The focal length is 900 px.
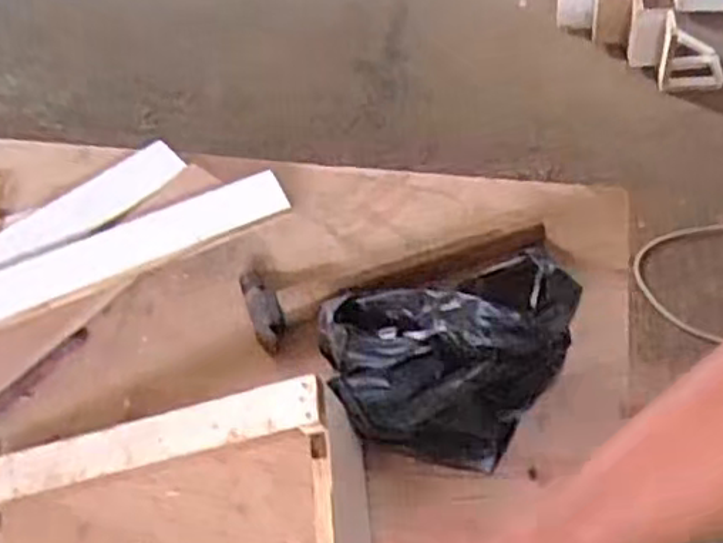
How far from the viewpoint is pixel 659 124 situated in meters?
1.836

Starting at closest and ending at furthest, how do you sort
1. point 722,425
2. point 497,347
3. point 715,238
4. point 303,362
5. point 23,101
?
point 722,425
point 497,347
point 303,362
point 715,238
point 23,101

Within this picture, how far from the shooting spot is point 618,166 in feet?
5.819

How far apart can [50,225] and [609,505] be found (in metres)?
0.630

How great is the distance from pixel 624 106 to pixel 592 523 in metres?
1.548

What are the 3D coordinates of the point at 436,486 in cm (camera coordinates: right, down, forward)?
(6.2, 17.8, 74.0)

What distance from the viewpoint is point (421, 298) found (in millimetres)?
758

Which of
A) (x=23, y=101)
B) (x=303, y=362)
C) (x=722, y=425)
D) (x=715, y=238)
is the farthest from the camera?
(x=23, y=101)

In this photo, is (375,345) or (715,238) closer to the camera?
(375,345)

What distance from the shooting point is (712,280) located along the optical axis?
1.646 metres

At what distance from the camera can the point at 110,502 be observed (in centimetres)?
75.0

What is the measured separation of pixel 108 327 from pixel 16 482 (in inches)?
7.08

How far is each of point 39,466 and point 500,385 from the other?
0.389m

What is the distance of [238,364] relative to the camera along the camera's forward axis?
83.2cm

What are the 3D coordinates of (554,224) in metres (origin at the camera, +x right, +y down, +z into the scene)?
(0.192, -0.047, 0.892)

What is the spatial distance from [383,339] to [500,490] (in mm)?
157

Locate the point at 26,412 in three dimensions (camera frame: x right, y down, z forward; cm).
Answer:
(-30.0, 12.7, 81.0)

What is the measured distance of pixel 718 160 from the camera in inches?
70.38

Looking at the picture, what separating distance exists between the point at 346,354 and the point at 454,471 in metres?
0.133

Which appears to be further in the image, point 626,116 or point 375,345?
point 626,116

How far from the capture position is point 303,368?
2.679ft

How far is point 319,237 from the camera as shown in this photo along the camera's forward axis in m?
0.915
